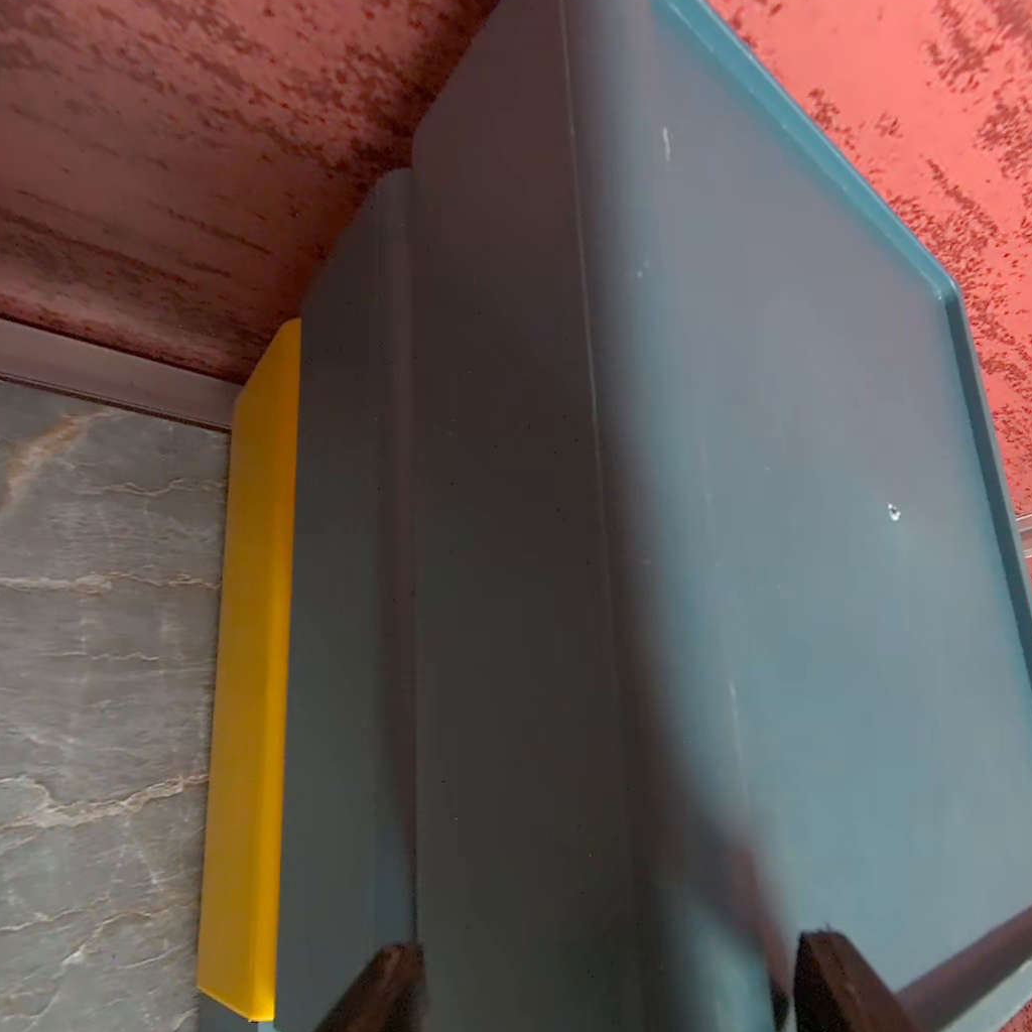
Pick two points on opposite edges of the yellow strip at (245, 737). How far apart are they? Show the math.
Real size ≈ 19.5 cm
Endpoints: (234, 1011), (262, 357)
Size in pixels = sqrt((262 - 234)^2 + (1011 - 357)^2) = 655 px
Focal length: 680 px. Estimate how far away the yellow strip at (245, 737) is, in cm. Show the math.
Distance = focal length * real size / size in pixels = 680 * 19.5 / 655 = 20.2 cm
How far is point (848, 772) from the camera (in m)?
0.119
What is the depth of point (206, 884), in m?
0.218
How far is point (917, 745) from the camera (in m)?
0.143
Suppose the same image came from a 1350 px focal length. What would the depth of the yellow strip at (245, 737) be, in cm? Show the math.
Distance = focal length * real size / size in pixels = 1350 * 19.5 / 655 = 40.2 cm
